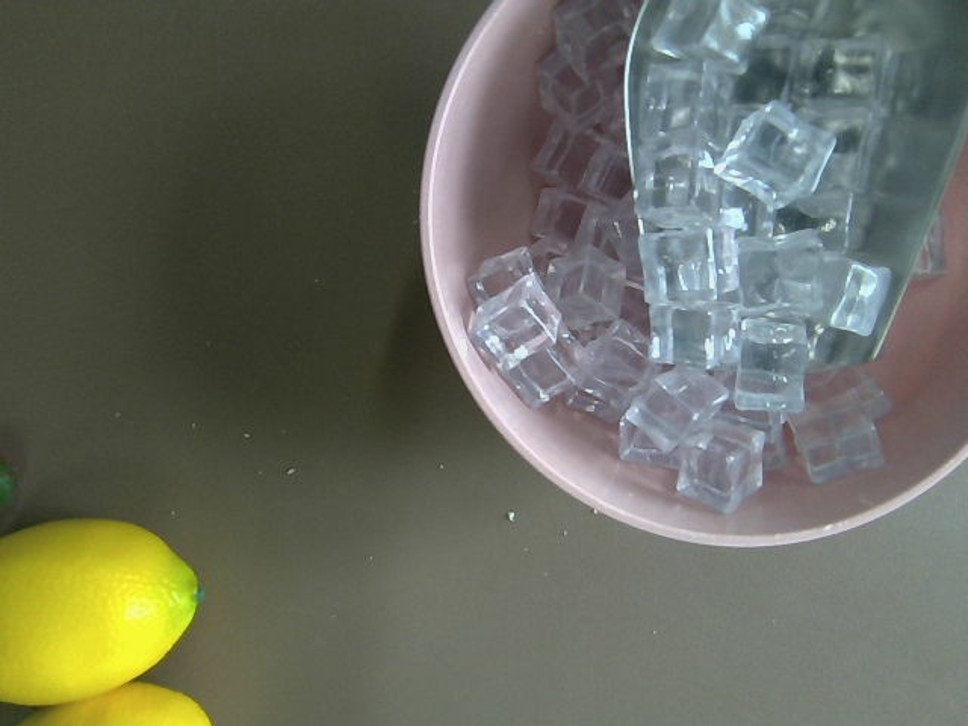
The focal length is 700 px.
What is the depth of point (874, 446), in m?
0.24
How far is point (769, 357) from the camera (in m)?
0.23
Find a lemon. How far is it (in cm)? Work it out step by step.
Location: (91, 605)
Opposite edges: (99, 519), (99, 693)
Size in the image = 693 - 519 = 174 px
True size ≈ 6.5 cm
Distance from the camera = focal length * true size / size in the image = 700 * 6.5 / 174 = 26.1 cm
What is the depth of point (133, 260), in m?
0.30
